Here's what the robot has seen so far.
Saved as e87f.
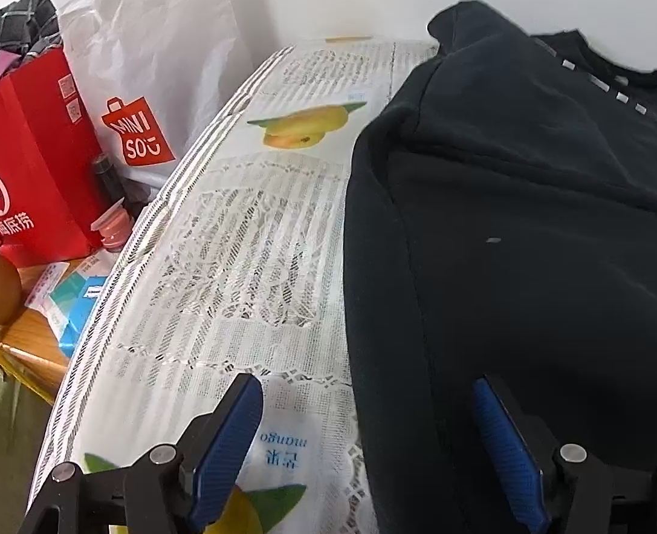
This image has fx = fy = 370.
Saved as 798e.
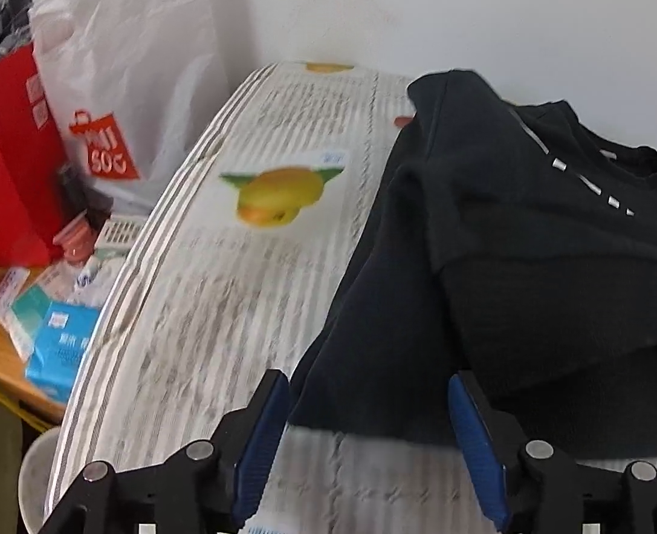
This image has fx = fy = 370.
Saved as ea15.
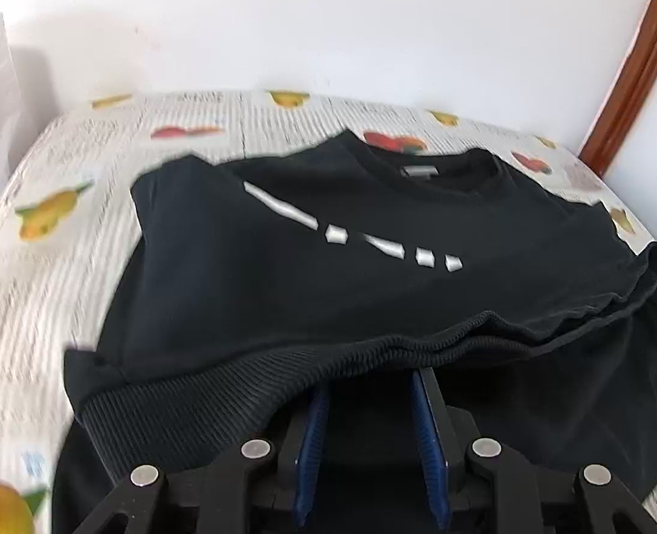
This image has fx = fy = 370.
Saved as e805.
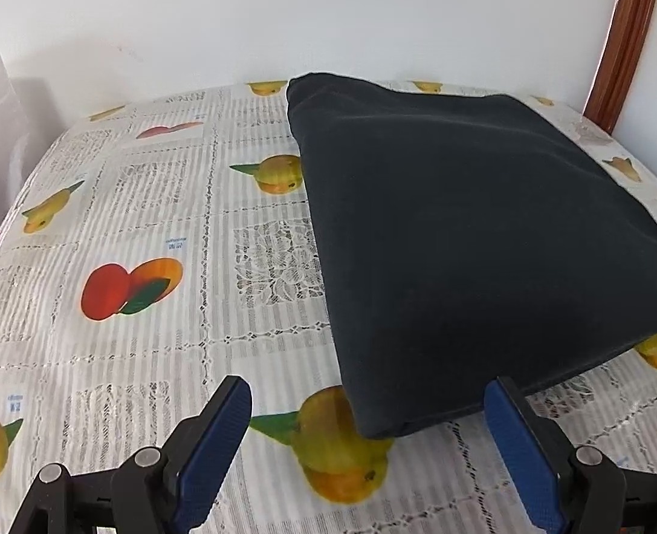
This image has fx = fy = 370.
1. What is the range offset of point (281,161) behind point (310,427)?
around 17.2 cm
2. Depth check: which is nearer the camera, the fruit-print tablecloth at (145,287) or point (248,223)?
the fruit-print tablecloth at (145,287)
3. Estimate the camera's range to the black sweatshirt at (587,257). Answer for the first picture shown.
around 14.2 cm
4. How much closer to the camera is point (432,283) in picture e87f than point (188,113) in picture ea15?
24.9 cm
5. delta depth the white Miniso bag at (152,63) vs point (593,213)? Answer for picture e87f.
around 15.9 cm
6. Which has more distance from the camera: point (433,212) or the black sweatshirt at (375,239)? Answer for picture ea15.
point (433,212)
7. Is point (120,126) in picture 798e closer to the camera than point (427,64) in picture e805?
yes
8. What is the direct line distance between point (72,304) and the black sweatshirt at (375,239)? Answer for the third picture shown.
around 21.9 cm
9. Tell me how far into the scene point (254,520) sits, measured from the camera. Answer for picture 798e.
around 12.6 cm
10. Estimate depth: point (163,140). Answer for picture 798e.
around 36.8 cm
